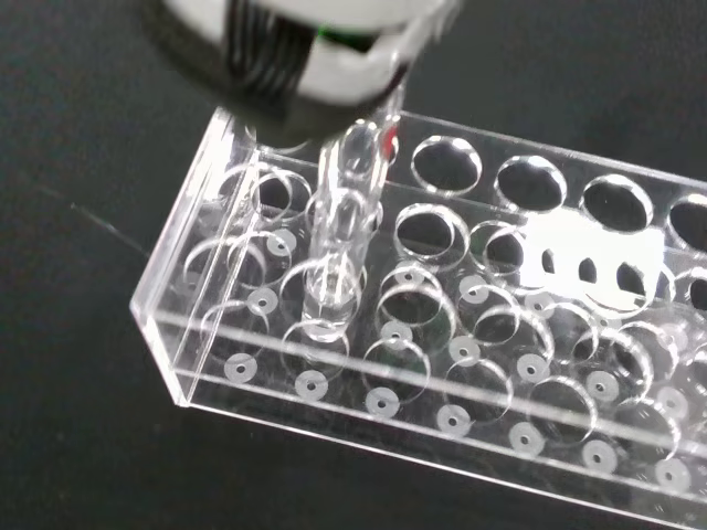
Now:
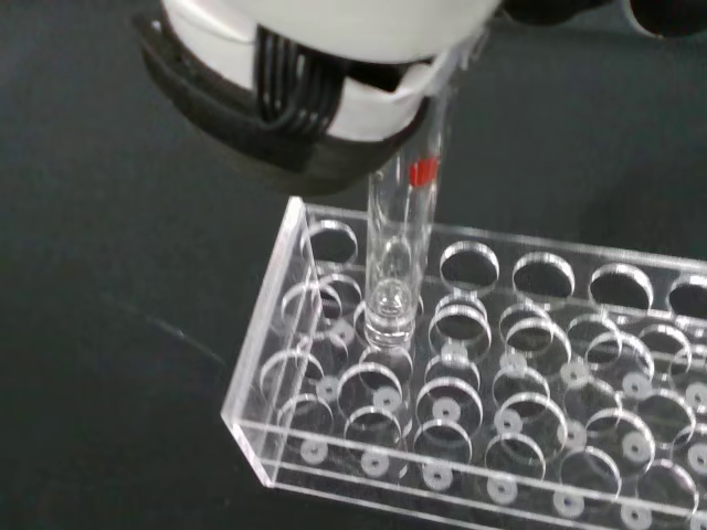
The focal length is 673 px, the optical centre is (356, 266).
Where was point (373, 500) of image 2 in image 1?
[309, 425]
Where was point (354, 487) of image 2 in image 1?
[287, 407]
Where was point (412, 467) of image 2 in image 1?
[355, 391]
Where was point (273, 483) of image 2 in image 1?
[188, 401]
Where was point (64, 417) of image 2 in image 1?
out of view
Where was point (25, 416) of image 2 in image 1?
out of view
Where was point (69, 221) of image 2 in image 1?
out of view
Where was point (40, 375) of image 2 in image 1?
out of view
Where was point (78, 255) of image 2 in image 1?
out of view
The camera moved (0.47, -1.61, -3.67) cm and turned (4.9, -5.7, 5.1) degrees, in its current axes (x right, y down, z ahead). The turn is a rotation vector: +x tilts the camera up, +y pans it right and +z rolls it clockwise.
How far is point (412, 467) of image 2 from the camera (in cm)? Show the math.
Same point in image 1: (355, 391)
Lens distortion: small
Without the rotation = (355, 391) rotated by (-4.9, 5.7, -5.1) degrees = (437, 449)
Shift in x = 437 − 412 = 25 px
Pixels from centre = 437 − 356 = 81 px
Depth = (focal length × move right − pixels from centre × move ahead) ÷ shift = (673 × 0.47 − 81 × (-3.67)) ÷ 25 = (316.31 − (-297.27)) ÷ 25 = 613.58 ÷ 25 = 24.5 cm
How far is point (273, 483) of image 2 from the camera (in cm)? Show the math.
Same point in image 1: (188, 401)
Lens distortion: small
Without the rotation = (188, 401) rotated by (-4.9, 5.7, -5.1) degrees = (270, 470)
Shift in y = 470 − 483 = -13 px
Pixels from centre = 470 − 266 = 204 px
Depth = (focal length × move down − pixels from centre × move ahead) ÷ shift = (673 × (-1.61) − 204 × (-3.67)) ÷ (-13) = (-1083.53 − (-748.68)) ÷ (-13) = -334.85 ÷ (-13) = 25.8 cm
